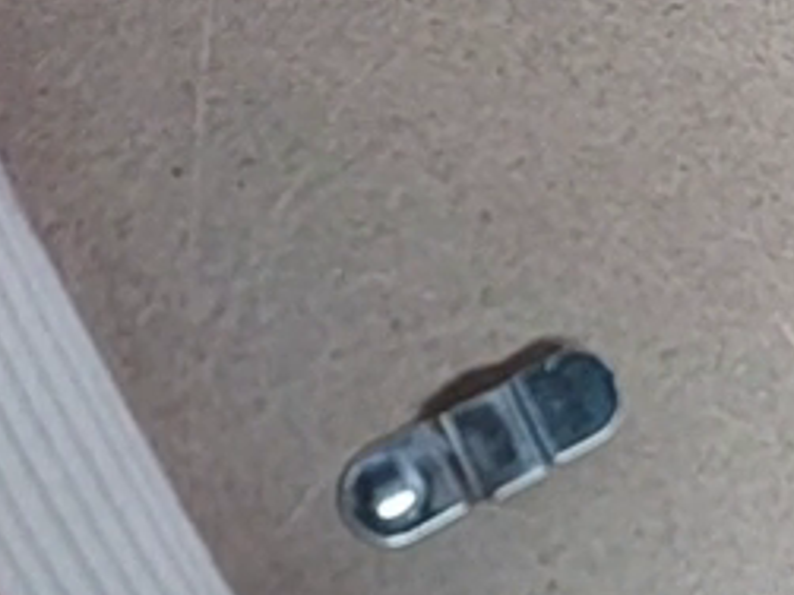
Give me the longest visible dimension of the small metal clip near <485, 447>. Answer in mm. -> 27
